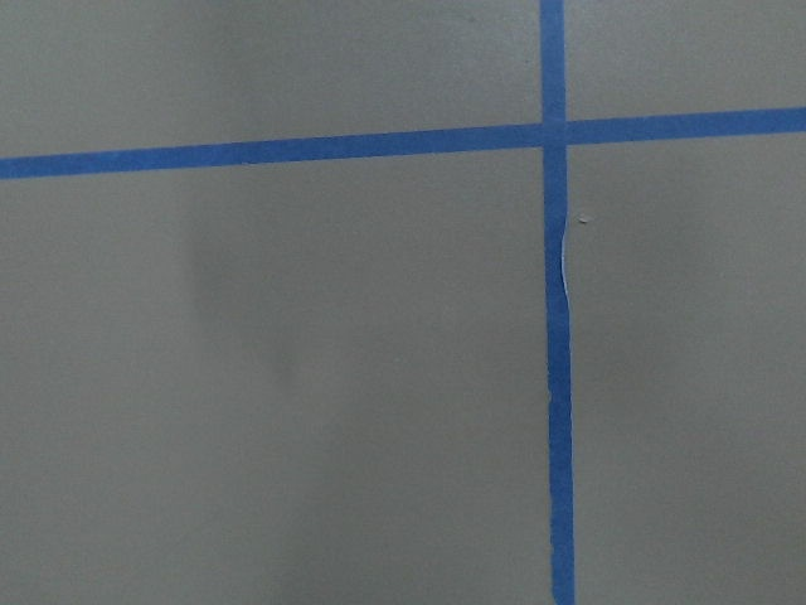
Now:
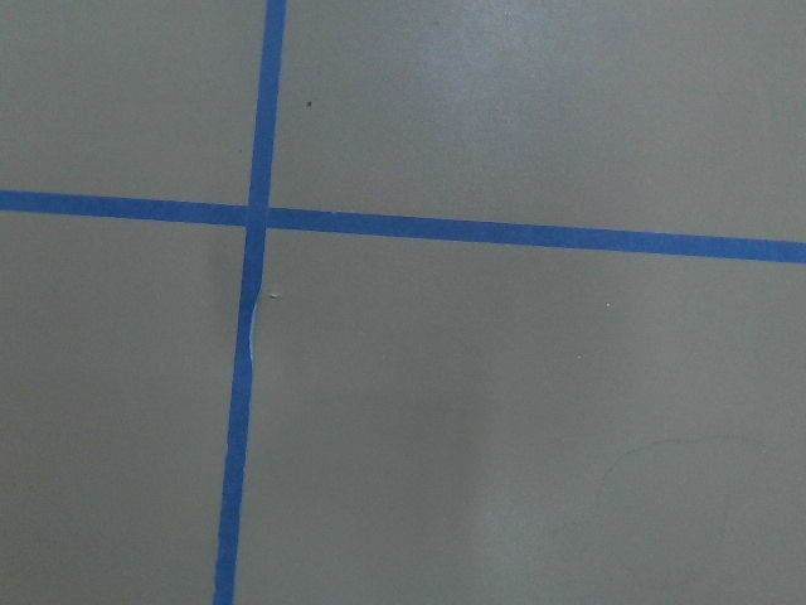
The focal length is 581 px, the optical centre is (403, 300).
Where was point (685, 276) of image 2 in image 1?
out of view
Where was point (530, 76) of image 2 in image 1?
out of view
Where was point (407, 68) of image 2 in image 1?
out of view
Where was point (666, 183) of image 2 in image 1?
out of view
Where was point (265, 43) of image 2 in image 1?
out of view
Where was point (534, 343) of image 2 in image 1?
out of view
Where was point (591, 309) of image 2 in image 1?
out of view
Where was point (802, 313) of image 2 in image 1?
out of view
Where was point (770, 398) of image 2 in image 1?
out of view
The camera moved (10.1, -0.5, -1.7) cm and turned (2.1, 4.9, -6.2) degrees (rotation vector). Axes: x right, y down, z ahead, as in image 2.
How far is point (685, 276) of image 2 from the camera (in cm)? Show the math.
Same point in image 1: out of view, so can't triangulate
Depth: about 28.3 cm
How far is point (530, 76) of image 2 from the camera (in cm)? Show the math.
Same point in image 1: out of view, so can't triangulate
Depth: about 28.7 cm
